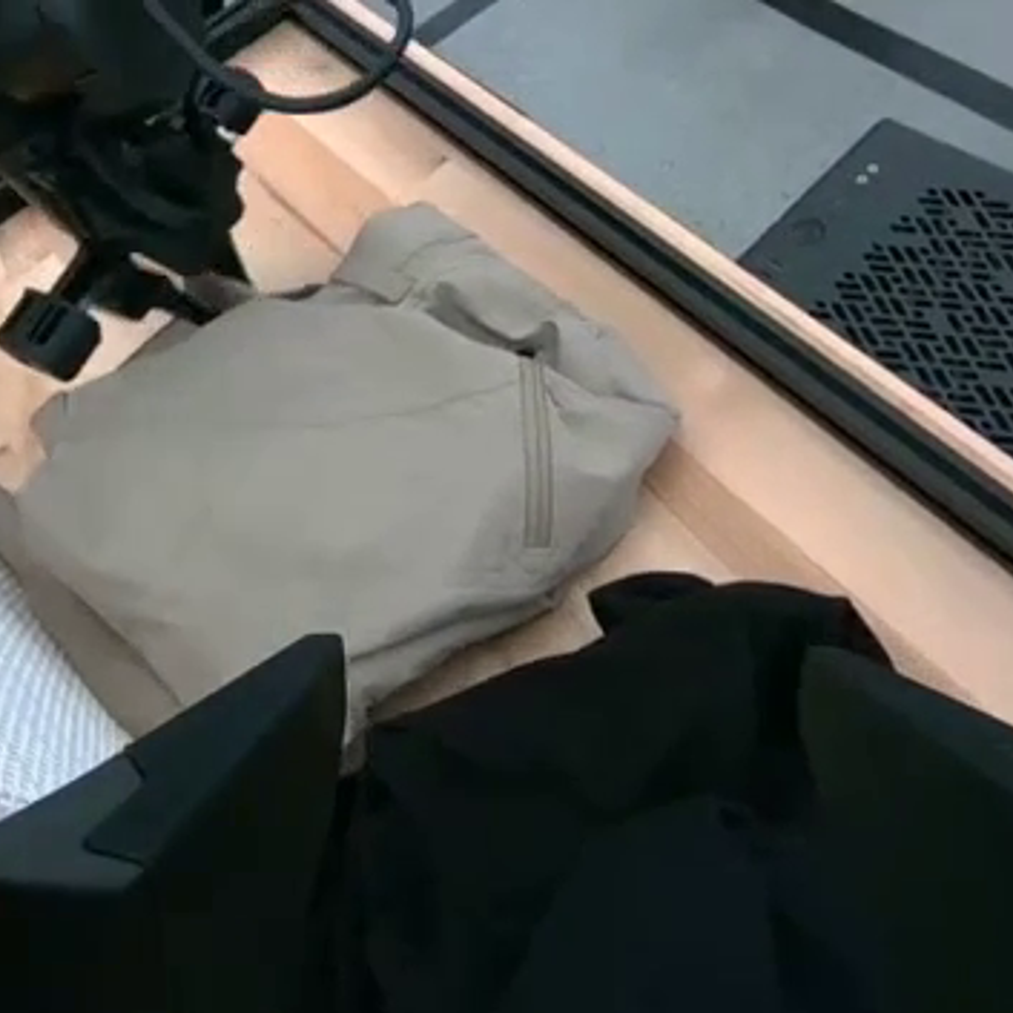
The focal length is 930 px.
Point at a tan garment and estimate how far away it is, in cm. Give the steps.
Pixel: (351, 469)
Edge pixels: (114, 626), (585, 319)
Apparent span = √((585 − 114)² + (626 − 319)²) = 562 px
Physical span ≈ 25.7 cm
Depth = focal length × physical span ÷ apparent span = 930 × 25.7 ÷ 562 = 42.5 cm
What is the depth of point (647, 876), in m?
0.281
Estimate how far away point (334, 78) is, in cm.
62.2
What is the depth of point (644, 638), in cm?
32.8
